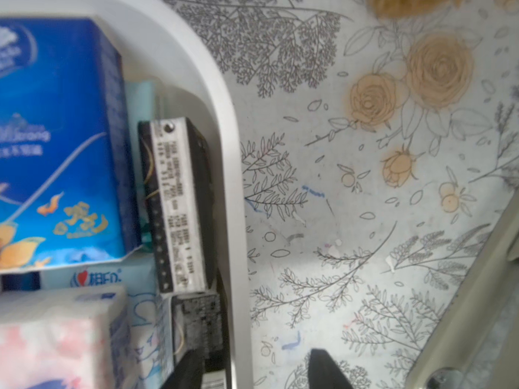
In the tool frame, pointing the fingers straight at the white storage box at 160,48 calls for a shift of 3.2cm left and 9.9cm up.
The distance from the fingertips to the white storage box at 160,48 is 11.0cm.
